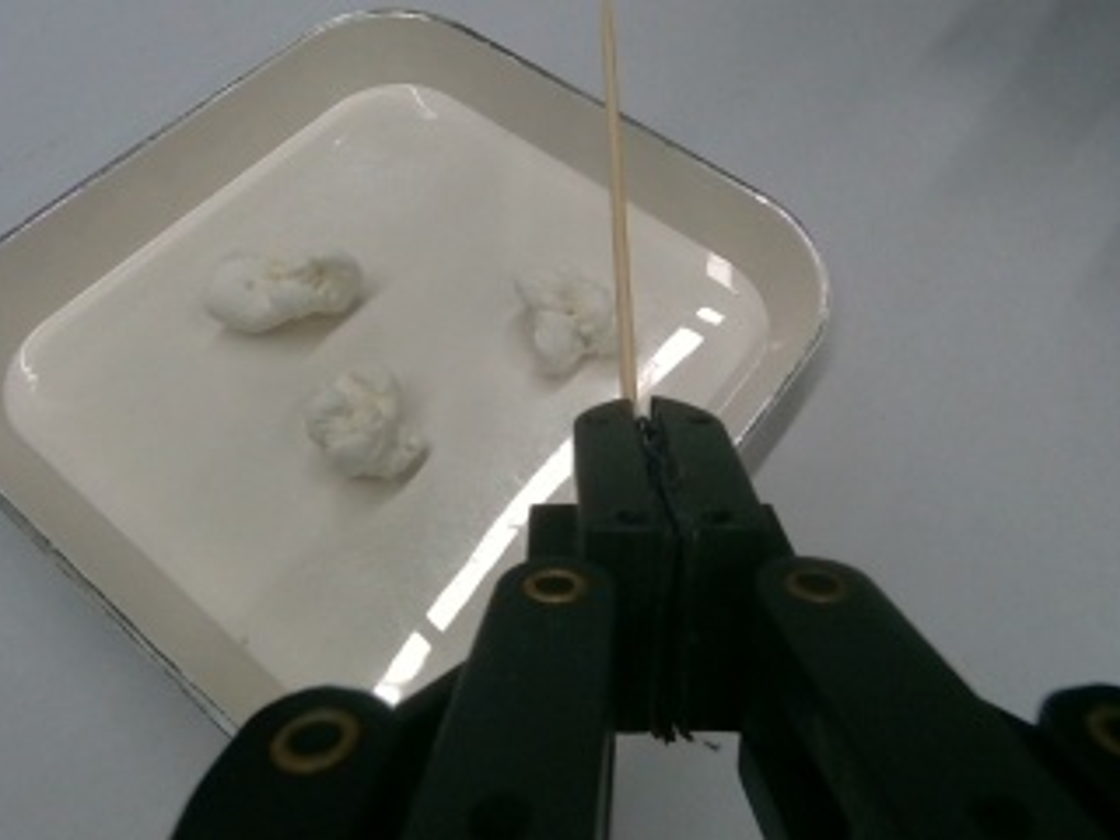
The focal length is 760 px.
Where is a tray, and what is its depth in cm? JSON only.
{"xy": [400, 148], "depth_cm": 20.0}
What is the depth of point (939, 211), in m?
0.20
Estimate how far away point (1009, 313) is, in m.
0.18
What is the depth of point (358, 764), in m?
0.06
